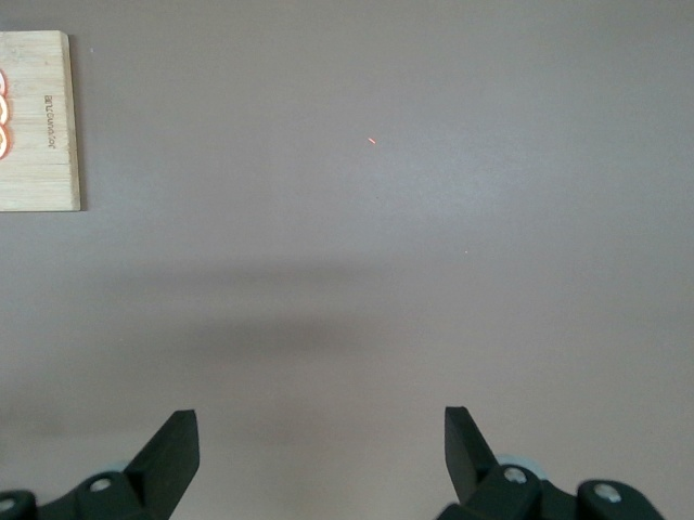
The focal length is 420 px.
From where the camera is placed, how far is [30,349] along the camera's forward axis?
2.024 ft

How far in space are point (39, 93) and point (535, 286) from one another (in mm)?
715

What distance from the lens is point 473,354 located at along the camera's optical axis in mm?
575

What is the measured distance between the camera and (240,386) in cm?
60.2

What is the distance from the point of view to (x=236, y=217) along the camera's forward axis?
57.6cm

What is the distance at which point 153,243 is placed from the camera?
58.8cm

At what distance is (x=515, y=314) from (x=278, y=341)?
32.9 cm

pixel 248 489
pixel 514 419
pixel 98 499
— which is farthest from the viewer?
pixel 248 489

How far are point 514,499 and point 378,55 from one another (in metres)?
0.551

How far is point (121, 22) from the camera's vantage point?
558 mm

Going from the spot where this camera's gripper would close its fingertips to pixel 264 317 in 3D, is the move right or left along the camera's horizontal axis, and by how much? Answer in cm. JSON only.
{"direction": "left", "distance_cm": 10.9}

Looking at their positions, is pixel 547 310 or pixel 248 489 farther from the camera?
pixel 248 489

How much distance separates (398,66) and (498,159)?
177 millimetres

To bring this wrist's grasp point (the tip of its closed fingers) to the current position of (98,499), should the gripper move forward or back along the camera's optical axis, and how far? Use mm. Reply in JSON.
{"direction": "back", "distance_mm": 66}

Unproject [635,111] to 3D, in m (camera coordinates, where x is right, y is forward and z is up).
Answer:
(0.364, 0.528, 0.192)

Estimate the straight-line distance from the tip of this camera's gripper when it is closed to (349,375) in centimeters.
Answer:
43.8

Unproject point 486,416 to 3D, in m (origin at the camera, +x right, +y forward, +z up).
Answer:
(0.191, 0.583, -0.216)

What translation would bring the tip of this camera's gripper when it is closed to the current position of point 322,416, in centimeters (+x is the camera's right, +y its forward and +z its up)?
(-2.8, 43.5, -16.2)

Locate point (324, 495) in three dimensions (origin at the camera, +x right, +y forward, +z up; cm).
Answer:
(-3.6, 61.1, -34.3)

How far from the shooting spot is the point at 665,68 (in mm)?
520

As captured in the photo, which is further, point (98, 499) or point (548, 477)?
point (548, 477)

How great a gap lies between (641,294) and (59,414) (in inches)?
33.40

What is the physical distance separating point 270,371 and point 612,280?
0.481 meters

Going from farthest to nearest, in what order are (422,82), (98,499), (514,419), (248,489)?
(248,489)
(514,419)
(422,82)
(98,499)

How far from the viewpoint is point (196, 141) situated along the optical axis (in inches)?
22.40

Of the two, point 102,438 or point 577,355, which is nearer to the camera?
point 577,355

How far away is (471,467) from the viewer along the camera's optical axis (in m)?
0.116
